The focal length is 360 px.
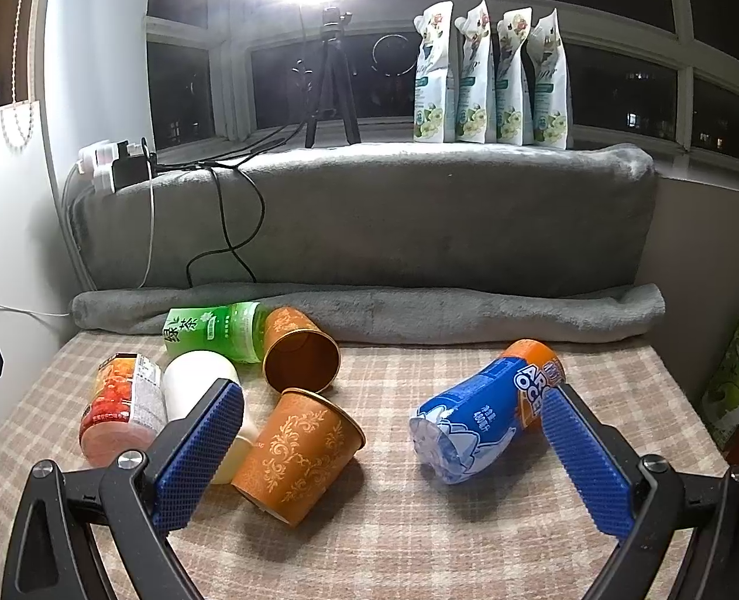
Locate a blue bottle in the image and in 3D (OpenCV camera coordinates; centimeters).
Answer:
[481, 422], at (7.2, 8.1, 21.8)

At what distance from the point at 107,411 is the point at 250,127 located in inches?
43.40

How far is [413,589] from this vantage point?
0.170 m

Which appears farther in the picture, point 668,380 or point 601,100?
point 601,100

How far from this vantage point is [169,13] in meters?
0.625

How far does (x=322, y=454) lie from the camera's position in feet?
0.725

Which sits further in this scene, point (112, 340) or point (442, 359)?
point (112, 340)

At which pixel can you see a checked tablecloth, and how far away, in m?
[387, 586], 0.173 m

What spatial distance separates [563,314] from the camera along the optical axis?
0.342 meters

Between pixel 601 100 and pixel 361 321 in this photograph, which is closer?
pixel 361 321

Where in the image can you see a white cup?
(200, 381)

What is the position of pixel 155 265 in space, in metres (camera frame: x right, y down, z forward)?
(-0.307, -0.046, 0.450)

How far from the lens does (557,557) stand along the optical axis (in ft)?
0.554

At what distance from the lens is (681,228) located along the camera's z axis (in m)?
0.324

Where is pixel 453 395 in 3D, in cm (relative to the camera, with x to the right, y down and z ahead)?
(5.8, 6.6, 23.9)

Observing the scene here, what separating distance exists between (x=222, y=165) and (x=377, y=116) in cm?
81.0

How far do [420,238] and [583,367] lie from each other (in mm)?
225

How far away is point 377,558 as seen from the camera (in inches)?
7.56

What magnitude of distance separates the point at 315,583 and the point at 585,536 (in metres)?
0.183

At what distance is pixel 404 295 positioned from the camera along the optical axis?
1.290ft
